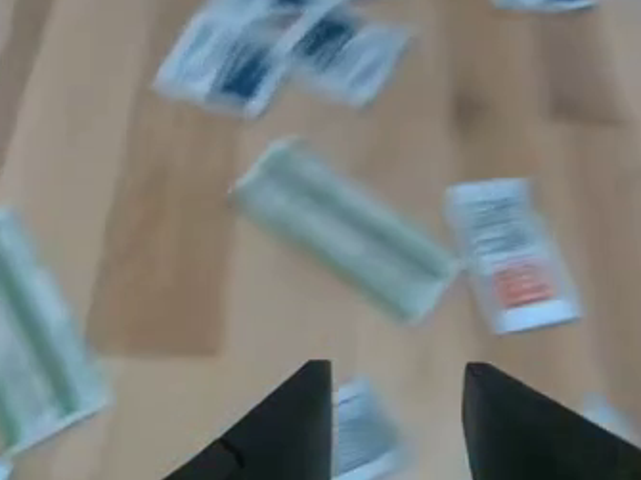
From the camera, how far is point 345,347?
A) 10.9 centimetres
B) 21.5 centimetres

B

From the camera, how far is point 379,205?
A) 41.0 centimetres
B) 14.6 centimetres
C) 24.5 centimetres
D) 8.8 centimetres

C

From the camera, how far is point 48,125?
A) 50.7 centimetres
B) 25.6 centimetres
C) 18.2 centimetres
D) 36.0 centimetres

B

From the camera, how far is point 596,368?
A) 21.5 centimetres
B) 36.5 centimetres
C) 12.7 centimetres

A

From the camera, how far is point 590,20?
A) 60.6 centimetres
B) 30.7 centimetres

B

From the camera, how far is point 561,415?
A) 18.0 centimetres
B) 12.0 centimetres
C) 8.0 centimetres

C

